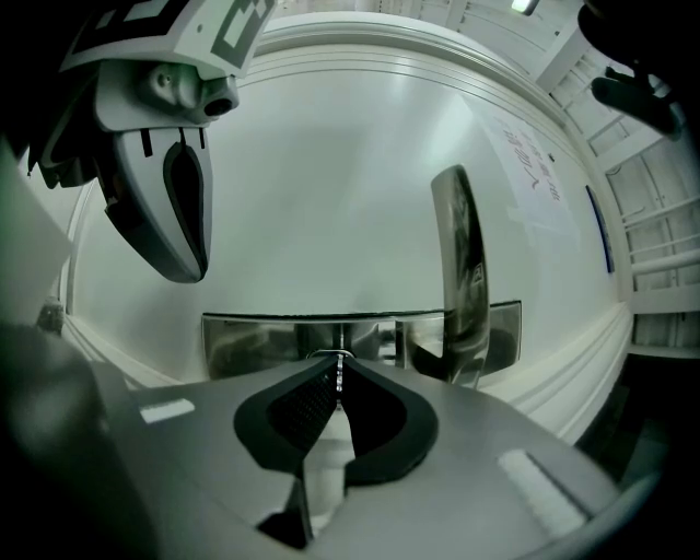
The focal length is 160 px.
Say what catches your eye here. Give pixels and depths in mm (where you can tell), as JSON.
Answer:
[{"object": "shiny metal plate", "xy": [263, 338], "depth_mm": 123}, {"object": "thin key", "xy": [339, 375]}, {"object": "lock", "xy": [328, 351], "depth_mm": 121}]

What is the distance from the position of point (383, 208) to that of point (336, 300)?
96 millimetres

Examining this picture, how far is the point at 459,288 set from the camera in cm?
7.5

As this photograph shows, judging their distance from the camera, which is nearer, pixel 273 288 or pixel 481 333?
pixel 481 333

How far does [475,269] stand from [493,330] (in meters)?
0.118

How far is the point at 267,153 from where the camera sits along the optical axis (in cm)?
15.5

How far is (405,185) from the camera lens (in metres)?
0.152

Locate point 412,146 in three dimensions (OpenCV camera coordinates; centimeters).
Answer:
(7.7, -15.4, 15.8)

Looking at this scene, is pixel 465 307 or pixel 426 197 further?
pixel 426 197

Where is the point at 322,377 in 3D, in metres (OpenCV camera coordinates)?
(-0.014, 0.057, 0.082)

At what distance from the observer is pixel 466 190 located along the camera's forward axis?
0.232 ft

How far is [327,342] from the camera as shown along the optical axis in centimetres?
12.3

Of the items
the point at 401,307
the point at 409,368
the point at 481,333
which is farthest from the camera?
the point at 401,307

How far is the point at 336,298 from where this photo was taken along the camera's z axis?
0.139 metres

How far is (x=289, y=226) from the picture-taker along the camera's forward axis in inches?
5.73

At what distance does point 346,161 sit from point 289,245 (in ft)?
0.353

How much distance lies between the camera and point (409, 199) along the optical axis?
0.150m

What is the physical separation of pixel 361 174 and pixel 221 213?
0.155m
